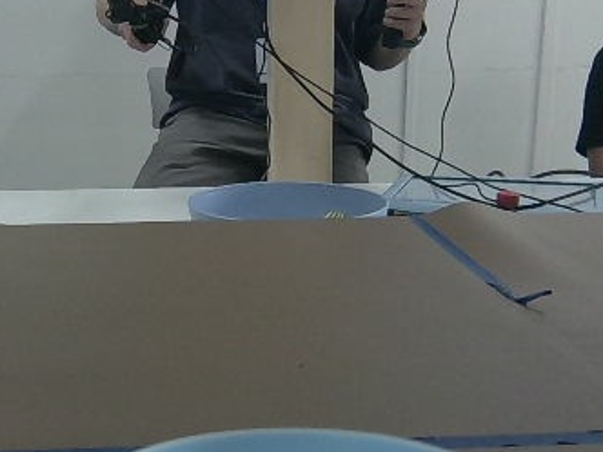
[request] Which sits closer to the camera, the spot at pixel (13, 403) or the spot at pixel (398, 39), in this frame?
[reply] The spot at pixel (13, 403)
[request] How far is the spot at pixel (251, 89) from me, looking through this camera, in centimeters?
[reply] 162.7 cm
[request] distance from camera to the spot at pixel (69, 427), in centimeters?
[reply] 35.4 cm
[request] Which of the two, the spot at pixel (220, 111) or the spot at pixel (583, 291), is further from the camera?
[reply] The spot at pixel (220, 111)
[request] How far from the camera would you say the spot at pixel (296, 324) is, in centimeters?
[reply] 48.1 cm
